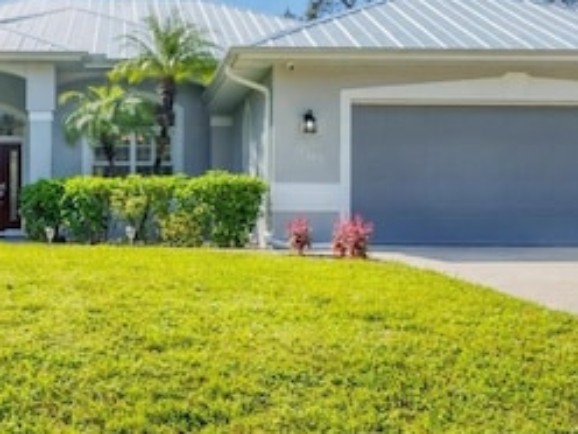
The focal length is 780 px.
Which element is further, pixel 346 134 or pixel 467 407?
pixel 346 134

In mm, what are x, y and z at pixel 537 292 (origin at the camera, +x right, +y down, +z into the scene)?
(2227, 704, 7738)

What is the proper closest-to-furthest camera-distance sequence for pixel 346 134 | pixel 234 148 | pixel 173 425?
pixel 173 425
pixel 346 134
pixel 234 148

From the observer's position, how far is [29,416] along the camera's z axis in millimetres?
3895

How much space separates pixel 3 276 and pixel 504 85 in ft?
31.1

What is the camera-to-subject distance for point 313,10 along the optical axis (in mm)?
34461

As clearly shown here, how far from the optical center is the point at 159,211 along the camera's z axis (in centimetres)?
1207

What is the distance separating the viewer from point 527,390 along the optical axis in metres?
4.67

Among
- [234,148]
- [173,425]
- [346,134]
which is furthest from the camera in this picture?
[234,148]

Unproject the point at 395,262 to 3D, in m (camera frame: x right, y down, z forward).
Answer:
(1.21, 0.54, 9.67)

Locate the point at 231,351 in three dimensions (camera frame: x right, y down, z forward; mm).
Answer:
(-368, 837, 4870)

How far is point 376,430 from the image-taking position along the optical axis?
414 cm

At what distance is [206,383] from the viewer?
440 cm

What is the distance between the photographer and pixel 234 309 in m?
5.87

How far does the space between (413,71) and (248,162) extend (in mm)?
3500

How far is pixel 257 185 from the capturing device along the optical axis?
1184 cm

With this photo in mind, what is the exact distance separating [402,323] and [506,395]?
121cm

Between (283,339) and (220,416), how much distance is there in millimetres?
1115

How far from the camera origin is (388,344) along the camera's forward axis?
519 centimetres

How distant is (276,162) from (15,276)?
645cm

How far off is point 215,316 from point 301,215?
714cm

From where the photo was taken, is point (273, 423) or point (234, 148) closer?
point (273, 423)
